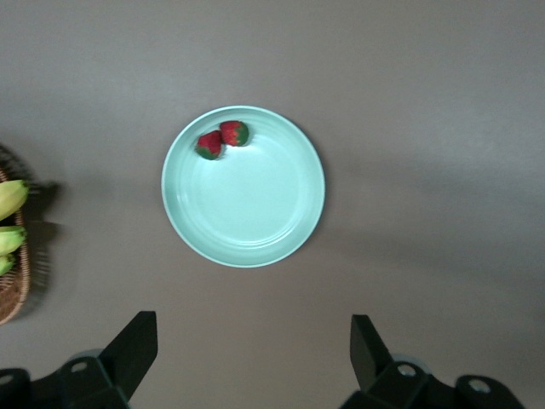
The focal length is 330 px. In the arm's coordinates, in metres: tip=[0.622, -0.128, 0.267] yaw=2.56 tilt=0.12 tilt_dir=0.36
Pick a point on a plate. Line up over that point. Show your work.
Plate: at (243, 256)
Where the gripper would land: (282, 218)
Gap right in the picture ≈ -0.051 m
Gap up in the picture ≈ -0.049 m
Picture right, in the arm's axes = (cos(yaw), sin(yaw)) = (cos(2.56), sin(2.56)) = (-0.836, 0.549)
Picture up, in the arm's axes = (-sin(yaw), cos(yaw)) = (-0.549, -0.836)
Move = gap right * picture right + gap up * picture up = -0.051 * (-0.836, 0.549) + (-0.049) * (-0.549, -0.836) = (0.070, 0.013) m
Target = tip + move = (0.622, -0.128) + (0.070, 0.013) = (0.692, -0.115) m
Distance to move = sqrt(0.070^2 + 0.013^2) = 0.071 m
Lined up to begin with (within 0.02 m)? 0.071 >= 0.02, so no
